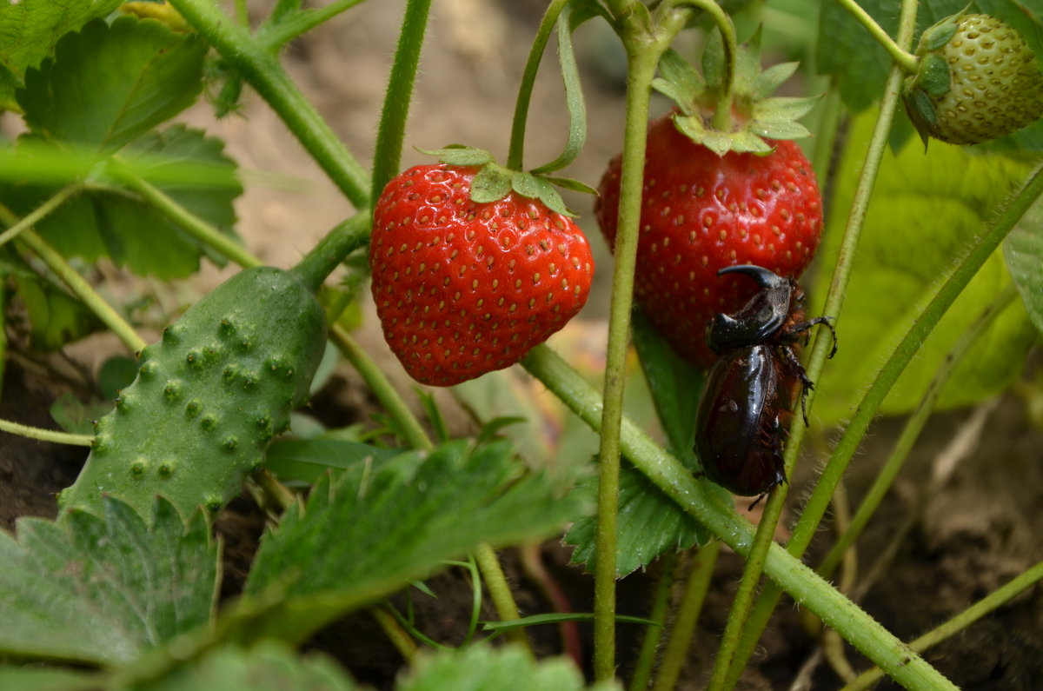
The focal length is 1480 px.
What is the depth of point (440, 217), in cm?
22.1
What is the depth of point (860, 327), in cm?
32.0
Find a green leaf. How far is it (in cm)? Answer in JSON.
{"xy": [396, 533], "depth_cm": 17.2}
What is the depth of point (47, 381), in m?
0.264
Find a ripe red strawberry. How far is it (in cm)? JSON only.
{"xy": [716, 202], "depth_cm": 23.5}
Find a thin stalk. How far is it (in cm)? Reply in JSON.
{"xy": [913, 430], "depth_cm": 26.2}
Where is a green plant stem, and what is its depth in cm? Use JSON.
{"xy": [620, 316], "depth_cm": 21.0}
